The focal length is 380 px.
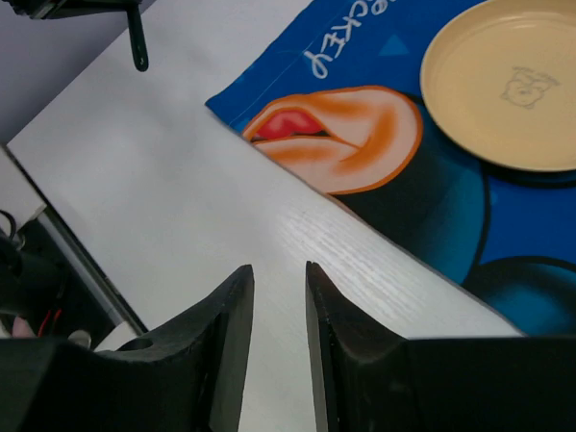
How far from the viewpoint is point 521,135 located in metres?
0.34

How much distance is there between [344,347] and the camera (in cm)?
6.9

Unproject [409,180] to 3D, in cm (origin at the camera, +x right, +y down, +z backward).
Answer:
(11.4, -3.3, -35.7)

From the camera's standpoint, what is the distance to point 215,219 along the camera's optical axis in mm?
402

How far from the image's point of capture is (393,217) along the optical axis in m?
0.35

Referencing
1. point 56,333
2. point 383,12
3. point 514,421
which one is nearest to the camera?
point 514,421

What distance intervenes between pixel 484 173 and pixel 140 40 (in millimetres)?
345

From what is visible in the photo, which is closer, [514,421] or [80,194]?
[514,421]

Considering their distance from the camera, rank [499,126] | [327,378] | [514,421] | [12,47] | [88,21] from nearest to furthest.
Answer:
[514,421]
[327,378]
[499,126]
[12,47]
[88,21]

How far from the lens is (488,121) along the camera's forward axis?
1.155 feet

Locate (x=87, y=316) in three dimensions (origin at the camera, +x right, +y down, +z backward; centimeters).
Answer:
(-21.2, 10.5, -39.8)

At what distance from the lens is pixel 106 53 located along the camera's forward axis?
569mm

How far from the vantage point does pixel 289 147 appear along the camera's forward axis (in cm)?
40.9

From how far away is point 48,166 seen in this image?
0.51 m

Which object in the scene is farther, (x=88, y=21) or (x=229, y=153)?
(x=88, y=21)

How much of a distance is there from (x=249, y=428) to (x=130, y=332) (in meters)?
0.15

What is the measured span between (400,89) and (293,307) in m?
0.25

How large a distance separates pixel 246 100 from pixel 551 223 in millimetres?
332

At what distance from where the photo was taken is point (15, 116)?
56.8 cm

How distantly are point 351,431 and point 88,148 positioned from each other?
0.53 metres

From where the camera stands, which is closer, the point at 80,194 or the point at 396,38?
the point at 396,38

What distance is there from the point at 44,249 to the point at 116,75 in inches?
10.21

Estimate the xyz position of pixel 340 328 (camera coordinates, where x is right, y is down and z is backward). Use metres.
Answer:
(0.012, 0.025, -0.083)
